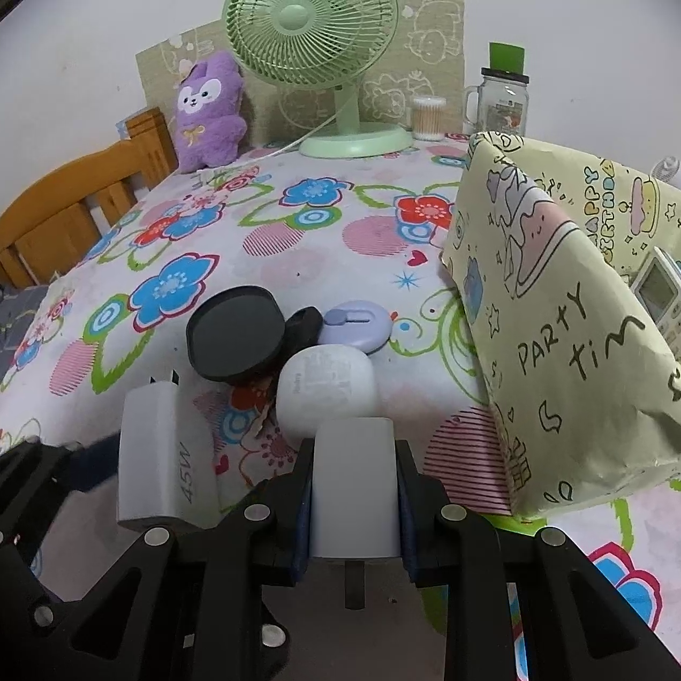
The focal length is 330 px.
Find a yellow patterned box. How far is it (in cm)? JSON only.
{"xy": [598, 414], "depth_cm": 5.9}
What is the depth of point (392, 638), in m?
0.09
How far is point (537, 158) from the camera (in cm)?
12.5
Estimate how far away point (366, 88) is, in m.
0.42
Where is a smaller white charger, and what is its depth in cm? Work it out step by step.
Pixel: (327, 383)
Endpoints: (276, 409), (373, 369)
Span in the image = sqrt((373 - 276)^2 + (409 - 369)^2) = 105 px
Actual span ≈ 4.5 cm
Depth = focal length * actual span / span in the image = 330 * 4.5 / 105 = 14.1 cm
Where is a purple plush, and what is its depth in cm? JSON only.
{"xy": [211, 126], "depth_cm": 38.3}
